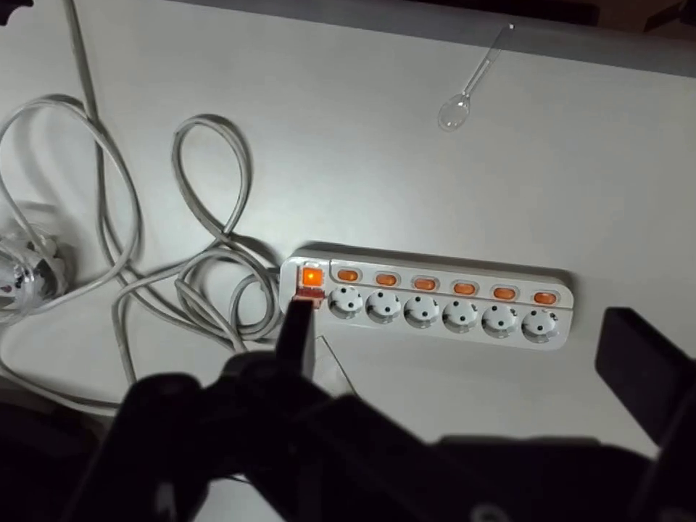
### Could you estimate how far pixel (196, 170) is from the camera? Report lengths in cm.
about 61.2 centimeters

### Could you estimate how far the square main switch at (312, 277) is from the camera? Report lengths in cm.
about 58.8 centimeters

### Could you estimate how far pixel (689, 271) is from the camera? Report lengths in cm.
about 56.6 centimeters

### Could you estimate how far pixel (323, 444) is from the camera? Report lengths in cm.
about 8.9 centimeters

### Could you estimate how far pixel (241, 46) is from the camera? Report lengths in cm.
about 56.7 centimeters

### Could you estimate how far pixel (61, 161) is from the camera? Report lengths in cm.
about 63.0 centimeters

